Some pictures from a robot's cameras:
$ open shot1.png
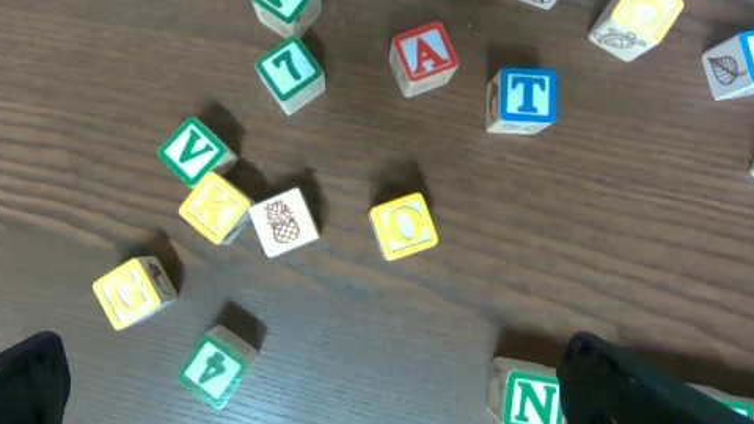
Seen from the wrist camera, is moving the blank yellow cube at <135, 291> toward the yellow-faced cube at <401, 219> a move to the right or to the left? right
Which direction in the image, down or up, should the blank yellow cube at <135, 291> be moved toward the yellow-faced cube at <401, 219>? up
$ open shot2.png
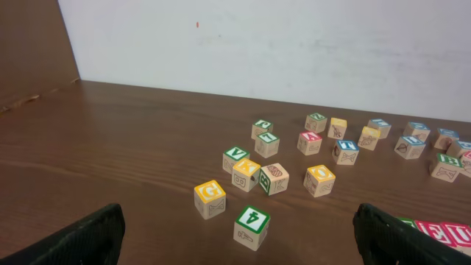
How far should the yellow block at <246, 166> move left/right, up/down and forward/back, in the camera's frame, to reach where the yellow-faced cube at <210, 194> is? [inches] 1.8 inches left; 1.1 inches down; 1.9 inches back
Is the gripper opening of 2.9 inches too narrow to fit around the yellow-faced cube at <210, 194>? nope
